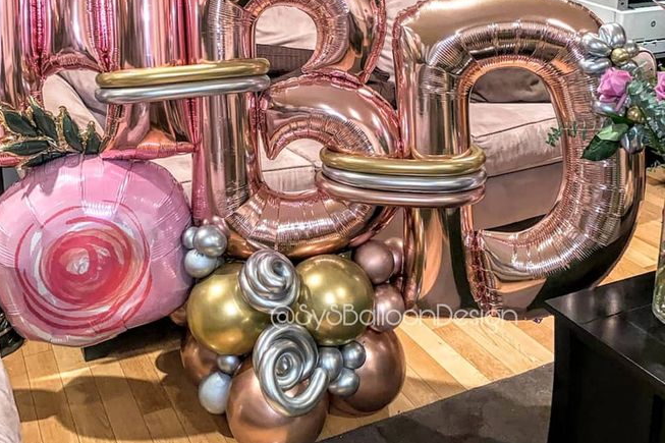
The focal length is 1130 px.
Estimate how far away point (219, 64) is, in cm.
263.4
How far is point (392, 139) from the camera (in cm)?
273.4
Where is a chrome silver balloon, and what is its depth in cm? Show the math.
Location: (180, 91)
Edges: (95, 97), (268, 82)
Apparent size = sqrt((268 - 95)^2 + (97 - 82)^2) = 174 px
Real size: about 40.2 cm
Distance = focal length * real size / apparent size = 1130 * 40.2 / 174 = 261.1 cm
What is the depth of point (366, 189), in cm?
267.4
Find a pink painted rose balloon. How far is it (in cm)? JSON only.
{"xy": [90, 250], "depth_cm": 269.9}
